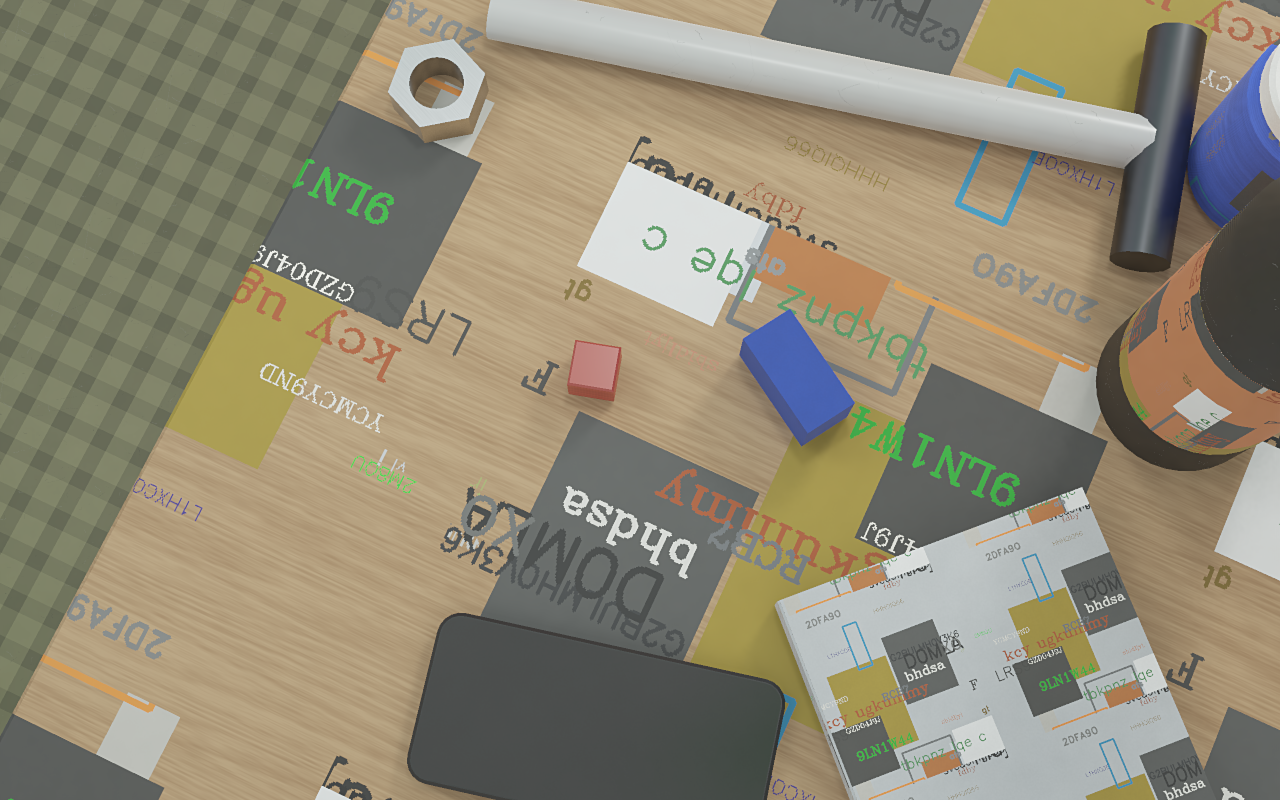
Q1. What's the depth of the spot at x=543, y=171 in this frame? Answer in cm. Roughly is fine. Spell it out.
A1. eighty-one centimetres

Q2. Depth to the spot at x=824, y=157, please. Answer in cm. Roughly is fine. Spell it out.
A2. eighty-one centimetres

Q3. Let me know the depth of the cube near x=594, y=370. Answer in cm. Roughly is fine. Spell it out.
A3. seventy-seven centimetres

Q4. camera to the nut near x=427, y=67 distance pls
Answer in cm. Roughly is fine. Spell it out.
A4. eighty-one centimetres

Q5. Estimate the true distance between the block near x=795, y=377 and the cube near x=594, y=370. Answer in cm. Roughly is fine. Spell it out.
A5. nine centimetres

